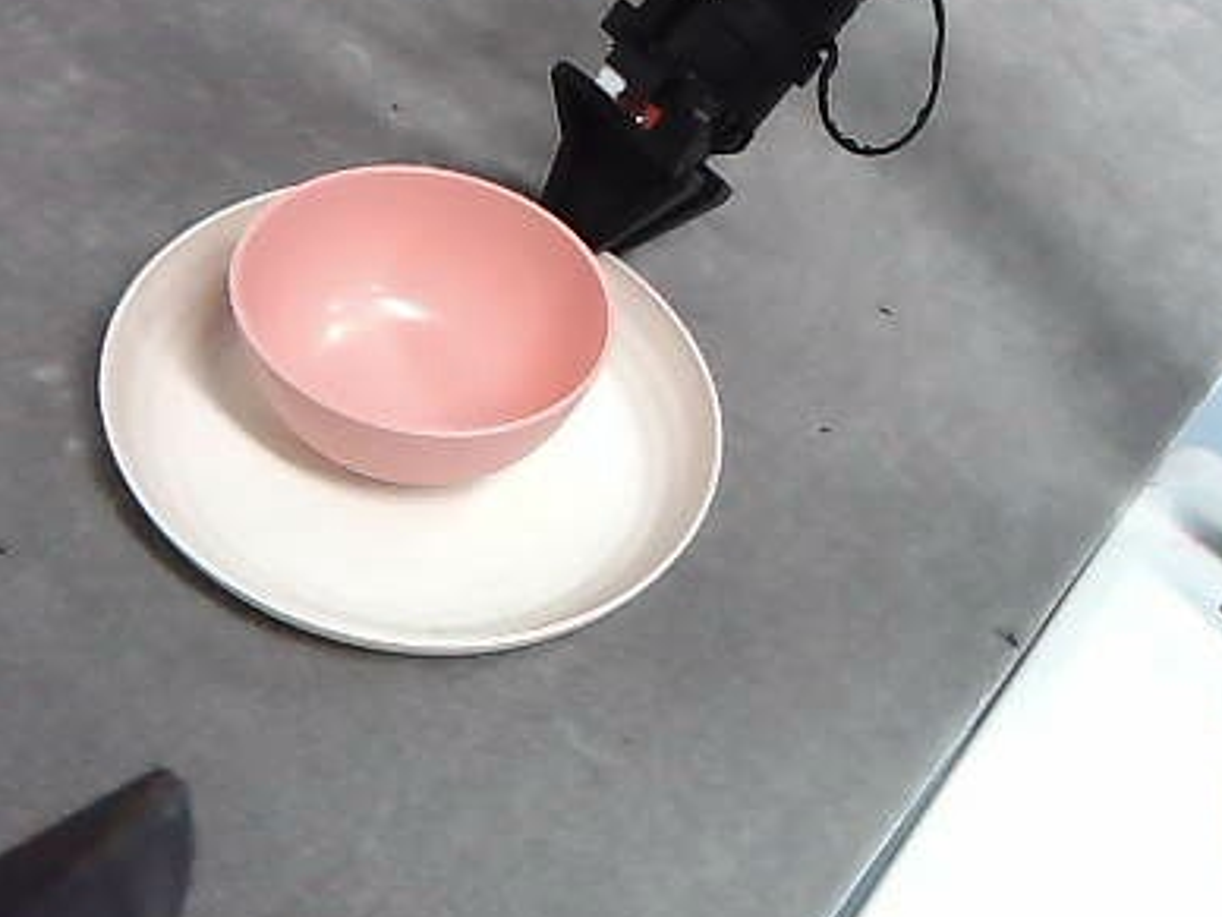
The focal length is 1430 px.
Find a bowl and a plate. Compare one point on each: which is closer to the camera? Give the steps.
Bowl: at (423, 316), depth ≈ 51.3 cm
Plate: at (514, 559), depth ≈ 46.2 cm
Depths: 46.2 < 51.3
Closer to the camera: plate
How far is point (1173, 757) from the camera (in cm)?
49.7
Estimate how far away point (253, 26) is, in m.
0.597
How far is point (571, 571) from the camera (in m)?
0.463
